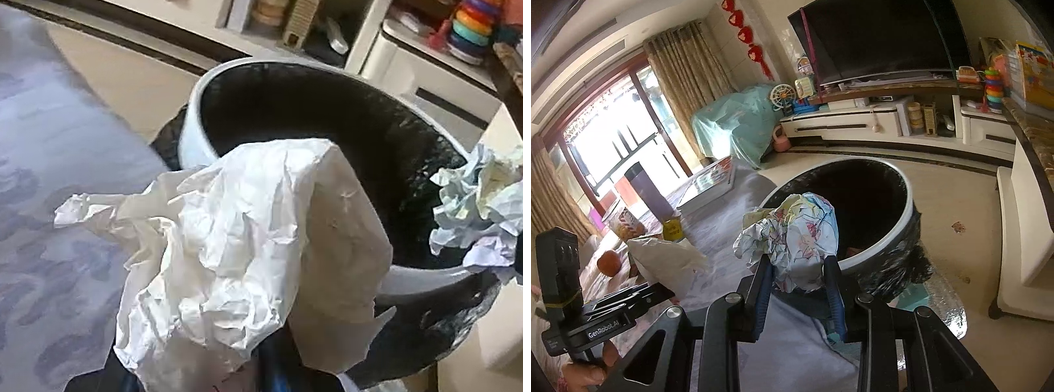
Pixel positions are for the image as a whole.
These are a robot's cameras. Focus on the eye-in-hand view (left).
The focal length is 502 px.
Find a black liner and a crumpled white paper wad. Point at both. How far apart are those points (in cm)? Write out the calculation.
Black liner: at (219, 81), depth ≈ 30.0 cm
Crumpled white paper wad: at (243, 251), depth ≈ 9.5 cm
Difference across the image ≈ 8.7 cm
Depth difference = 30.0 − 9.5 = 20.5 cm
Distance = √(difference across the image² + depth difference²) = √(8.7² + 20.5²) = 22.3 cm
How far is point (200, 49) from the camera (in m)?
1.376
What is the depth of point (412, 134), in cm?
34.0
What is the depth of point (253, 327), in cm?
9.2
